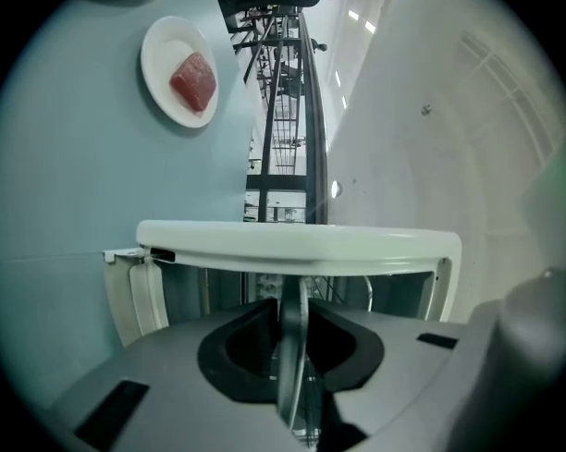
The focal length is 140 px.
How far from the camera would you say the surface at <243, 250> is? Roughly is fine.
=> 3 in
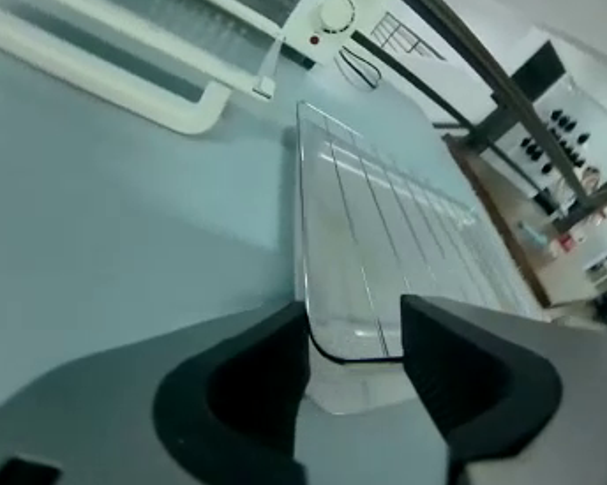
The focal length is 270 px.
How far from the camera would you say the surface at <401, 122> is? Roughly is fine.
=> 17 in
